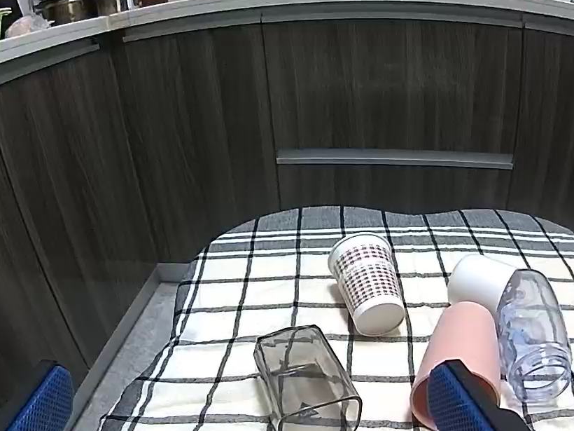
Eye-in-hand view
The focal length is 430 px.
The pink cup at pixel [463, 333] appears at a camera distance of 32.1 centimetres.
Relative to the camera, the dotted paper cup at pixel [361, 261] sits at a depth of 43.5 centimetres.
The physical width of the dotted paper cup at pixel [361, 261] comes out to 5.9 centimetres.
